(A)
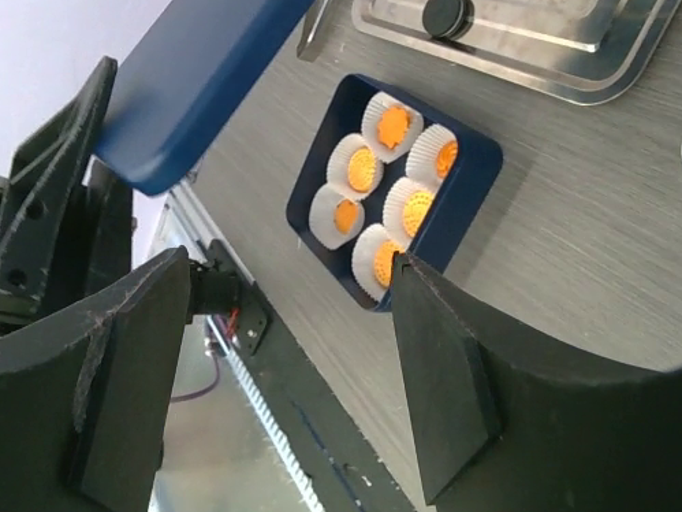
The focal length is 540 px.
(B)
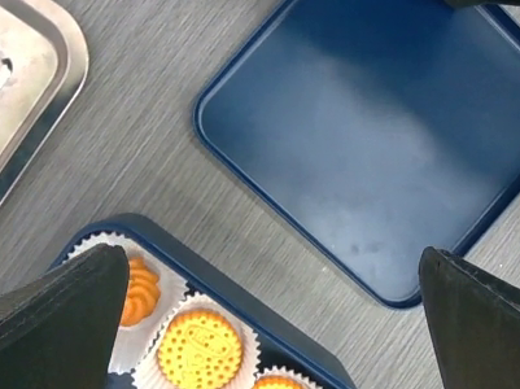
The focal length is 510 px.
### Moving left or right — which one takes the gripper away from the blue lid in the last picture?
Left

